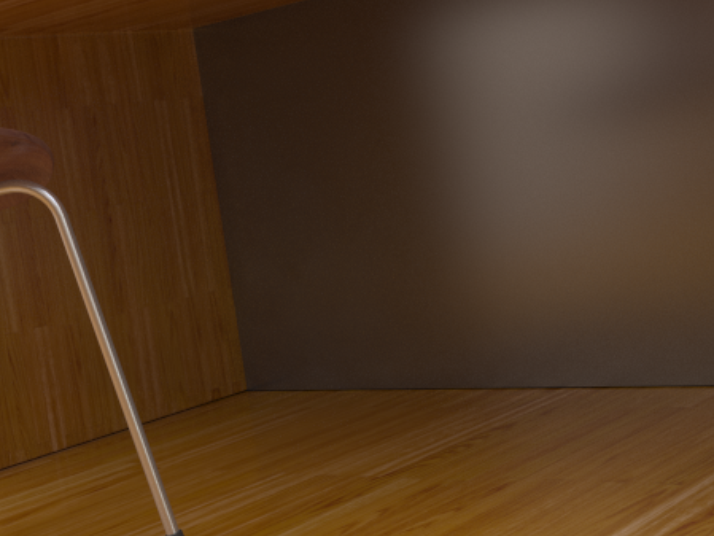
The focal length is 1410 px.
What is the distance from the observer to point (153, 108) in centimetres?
204

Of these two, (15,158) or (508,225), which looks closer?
(15,158)

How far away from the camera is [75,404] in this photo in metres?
1.88

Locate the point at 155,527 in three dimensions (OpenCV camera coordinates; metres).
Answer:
(-0.20, 0.25, 1.37)

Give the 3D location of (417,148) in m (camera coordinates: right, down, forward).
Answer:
(0.08, -0.16, 1.91)

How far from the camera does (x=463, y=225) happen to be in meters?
1.88

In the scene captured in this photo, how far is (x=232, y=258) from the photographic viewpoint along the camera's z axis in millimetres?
2135

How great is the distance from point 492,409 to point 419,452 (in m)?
0.22

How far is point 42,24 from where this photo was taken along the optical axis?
5.83ft

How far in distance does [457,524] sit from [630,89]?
0.68 m

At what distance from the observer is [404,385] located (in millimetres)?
1979

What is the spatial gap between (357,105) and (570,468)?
28.5 inches

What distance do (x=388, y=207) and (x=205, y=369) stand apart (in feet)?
1.25

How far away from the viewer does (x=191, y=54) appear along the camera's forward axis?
2.11 m

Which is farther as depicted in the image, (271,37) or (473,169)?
(271,37)

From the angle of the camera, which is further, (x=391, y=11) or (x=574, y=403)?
(x=391, y=11)

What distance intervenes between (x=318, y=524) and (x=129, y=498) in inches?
11.7

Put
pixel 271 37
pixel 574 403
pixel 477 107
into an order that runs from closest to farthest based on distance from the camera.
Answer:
pixel 574 403, pixel 477 107, pixel 271 37

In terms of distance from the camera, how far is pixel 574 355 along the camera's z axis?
182cm

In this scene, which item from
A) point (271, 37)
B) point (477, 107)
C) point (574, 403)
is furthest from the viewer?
point (271, 37)

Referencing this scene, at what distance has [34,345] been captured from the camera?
1.83m

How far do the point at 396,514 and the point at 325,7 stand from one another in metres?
0.88

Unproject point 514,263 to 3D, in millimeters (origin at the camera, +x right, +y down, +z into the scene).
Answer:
(200, -6, 1847)
